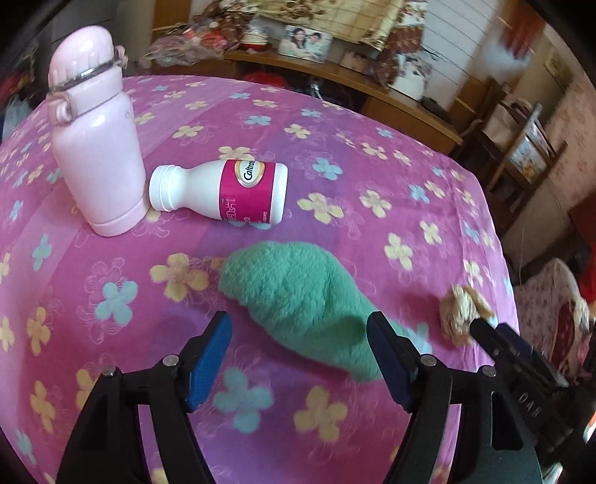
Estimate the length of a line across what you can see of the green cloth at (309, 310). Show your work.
Physical span ≈ 5.7 cm
Opposite edges: (280, 344), (346, 270)
Apparent span = √((346 − 280)² + (344 − 270)²) = 99 px
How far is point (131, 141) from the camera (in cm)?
11.3
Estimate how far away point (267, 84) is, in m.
0.907
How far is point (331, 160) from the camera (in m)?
0.270
